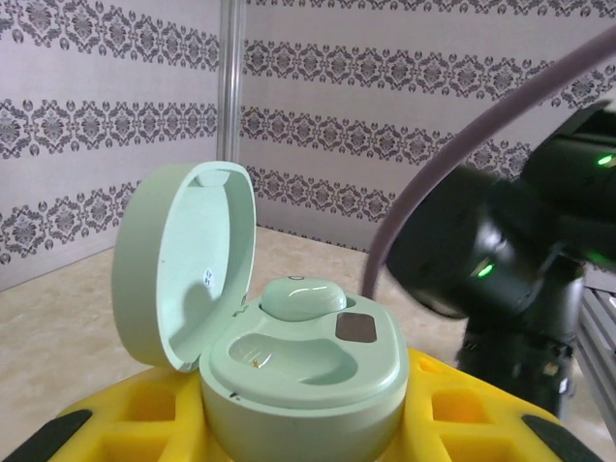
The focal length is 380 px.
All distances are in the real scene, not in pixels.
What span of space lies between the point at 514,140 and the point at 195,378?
743mm

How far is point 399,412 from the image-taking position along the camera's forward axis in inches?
2.55

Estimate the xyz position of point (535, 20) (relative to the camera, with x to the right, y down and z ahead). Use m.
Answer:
(0.367, -0.340, 0.618)

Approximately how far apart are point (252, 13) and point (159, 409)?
86.3cm

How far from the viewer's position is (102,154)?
589mm

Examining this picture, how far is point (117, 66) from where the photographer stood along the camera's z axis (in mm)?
579

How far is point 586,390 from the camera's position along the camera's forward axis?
0.432m

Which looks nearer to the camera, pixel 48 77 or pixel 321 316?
pixel 321 316

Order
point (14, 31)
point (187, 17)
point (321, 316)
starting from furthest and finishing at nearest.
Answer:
point (187, 17) > point (14, 31) > point (321, 316)

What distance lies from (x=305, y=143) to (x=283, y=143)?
2.07 inches

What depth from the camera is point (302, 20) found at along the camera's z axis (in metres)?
0.749

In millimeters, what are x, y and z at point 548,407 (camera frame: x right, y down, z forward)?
(122, 89, 193)

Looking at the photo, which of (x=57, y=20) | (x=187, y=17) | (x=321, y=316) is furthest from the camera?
(x=187, y=17)

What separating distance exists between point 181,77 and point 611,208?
71.1 centimetres

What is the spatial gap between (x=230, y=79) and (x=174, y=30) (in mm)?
164

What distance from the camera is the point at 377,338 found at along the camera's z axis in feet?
0.255

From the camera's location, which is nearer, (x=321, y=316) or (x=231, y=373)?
(x=231, y=373)

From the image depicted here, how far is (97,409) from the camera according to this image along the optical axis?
2.44 inches

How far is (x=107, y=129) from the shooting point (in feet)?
1.931

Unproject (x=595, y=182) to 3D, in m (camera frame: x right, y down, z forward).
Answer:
(0.146, -0.025, 0.195)

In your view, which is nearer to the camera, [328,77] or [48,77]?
[48,77]

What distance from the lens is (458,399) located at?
70 mm

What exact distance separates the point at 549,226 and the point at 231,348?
18.2cm
